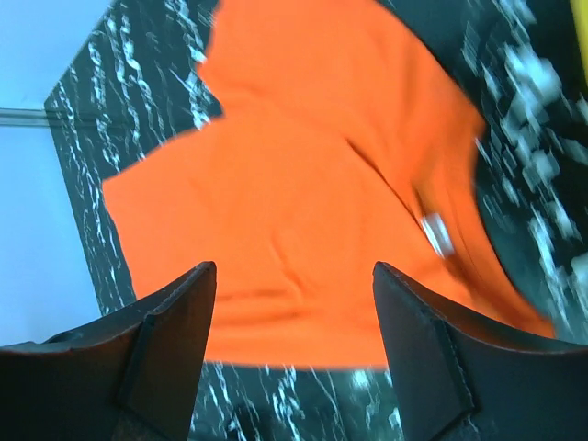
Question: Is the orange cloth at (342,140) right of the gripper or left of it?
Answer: Right.

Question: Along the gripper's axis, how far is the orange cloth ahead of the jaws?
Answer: 0.199m.

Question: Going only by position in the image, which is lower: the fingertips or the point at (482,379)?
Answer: The point at (482,379).

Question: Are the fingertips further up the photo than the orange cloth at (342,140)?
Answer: No.

